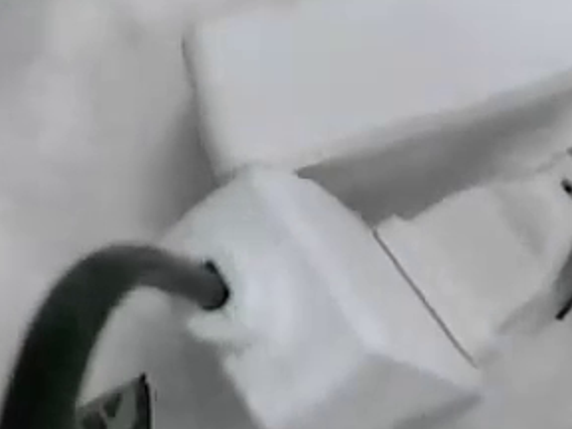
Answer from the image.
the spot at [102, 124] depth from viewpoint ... 12 cm.
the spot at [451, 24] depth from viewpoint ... 12 cm.
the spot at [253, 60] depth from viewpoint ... 12 cm.
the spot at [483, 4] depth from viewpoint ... 12 cm.
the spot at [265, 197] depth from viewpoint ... 10 cm.
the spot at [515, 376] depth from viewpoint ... 13 cm.
